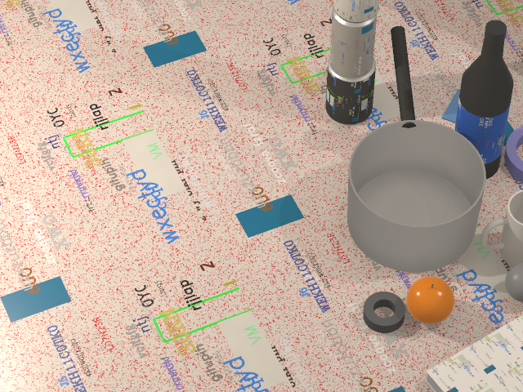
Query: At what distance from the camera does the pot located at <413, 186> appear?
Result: 8.9 ft.
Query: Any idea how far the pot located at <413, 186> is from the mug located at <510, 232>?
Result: 0.7 ft.
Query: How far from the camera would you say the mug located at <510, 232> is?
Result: 8.4 ft.
